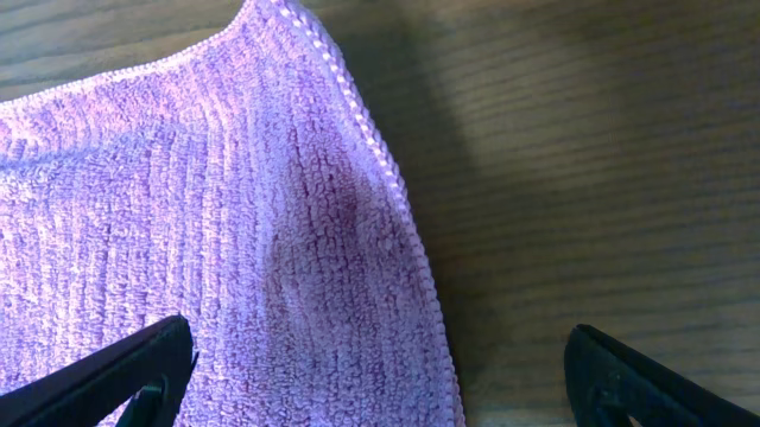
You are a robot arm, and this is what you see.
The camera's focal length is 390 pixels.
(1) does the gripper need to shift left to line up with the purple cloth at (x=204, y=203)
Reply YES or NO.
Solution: YES
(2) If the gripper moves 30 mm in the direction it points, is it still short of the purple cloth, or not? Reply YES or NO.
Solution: YES
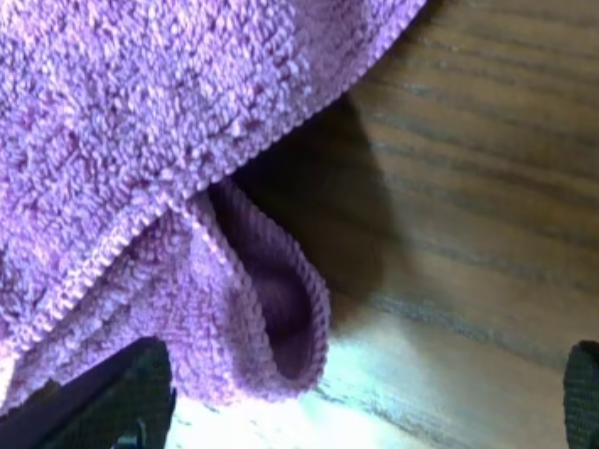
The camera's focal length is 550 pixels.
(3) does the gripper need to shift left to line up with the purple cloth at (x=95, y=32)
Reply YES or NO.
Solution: YES
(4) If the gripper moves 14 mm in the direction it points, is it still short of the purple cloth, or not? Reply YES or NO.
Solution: YES
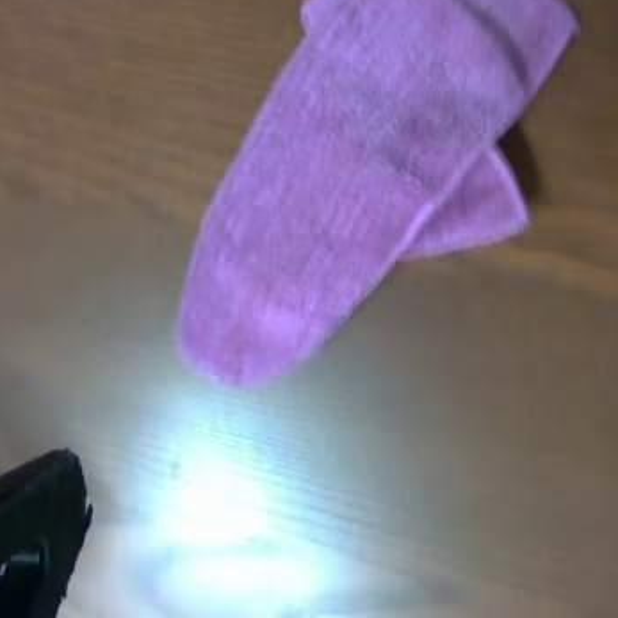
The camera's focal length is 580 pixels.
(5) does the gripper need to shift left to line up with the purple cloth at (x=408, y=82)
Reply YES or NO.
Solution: NO
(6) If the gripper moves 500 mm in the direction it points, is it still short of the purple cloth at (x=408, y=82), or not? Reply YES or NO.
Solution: NO
